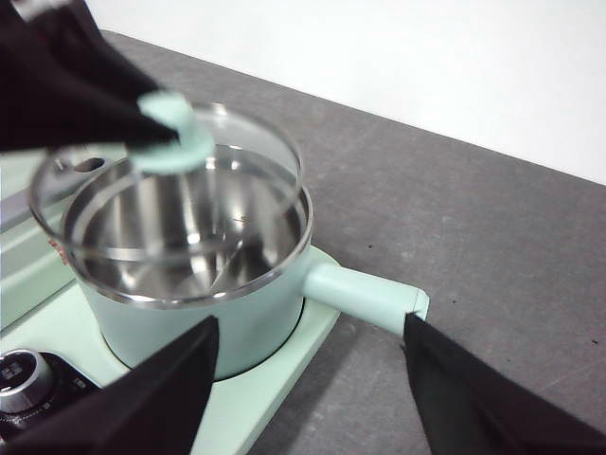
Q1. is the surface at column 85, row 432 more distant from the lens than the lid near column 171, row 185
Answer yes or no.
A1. No

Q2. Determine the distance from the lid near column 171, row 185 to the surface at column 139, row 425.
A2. 24.0 cm

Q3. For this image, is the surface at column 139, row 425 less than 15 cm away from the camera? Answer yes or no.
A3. Yes

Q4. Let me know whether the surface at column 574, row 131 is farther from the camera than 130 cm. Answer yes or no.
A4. No

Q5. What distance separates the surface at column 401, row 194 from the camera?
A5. 54.3 cm

